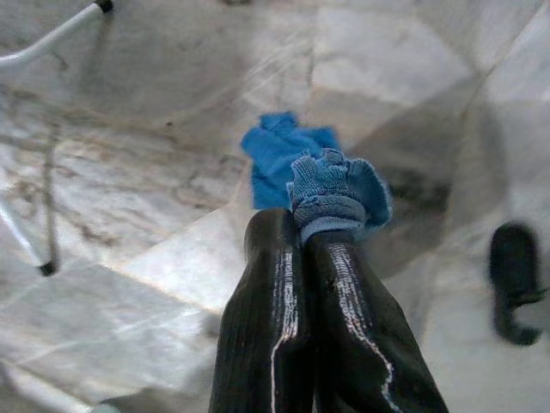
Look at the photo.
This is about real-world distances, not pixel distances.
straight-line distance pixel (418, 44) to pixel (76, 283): 85 cm.
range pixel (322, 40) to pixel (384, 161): 25 cm.
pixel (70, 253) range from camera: 76 cm.
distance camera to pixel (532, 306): 56 cm.
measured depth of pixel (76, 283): 76 cm.
